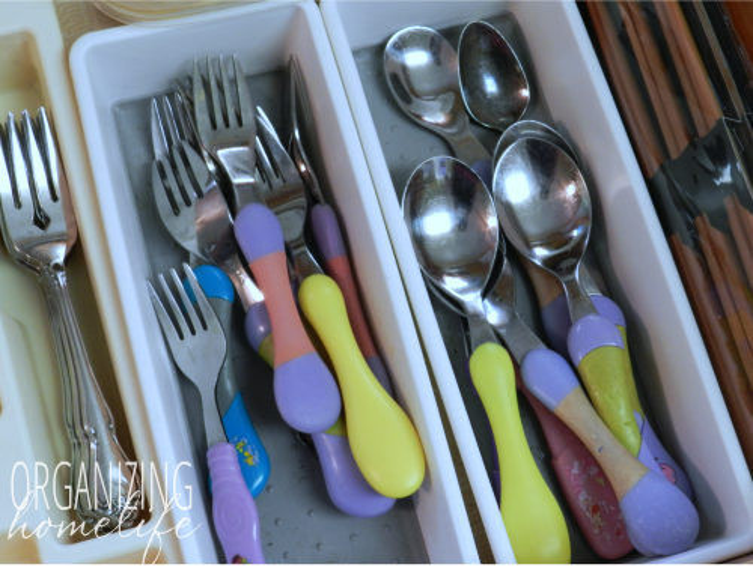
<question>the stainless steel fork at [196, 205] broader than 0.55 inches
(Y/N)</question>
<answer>Y</answer>
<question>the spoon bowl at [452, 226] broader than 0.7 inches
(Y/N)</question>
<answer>Y</answer>
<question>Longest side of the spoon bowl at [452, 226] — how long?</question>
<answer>2.2 inches</answer>
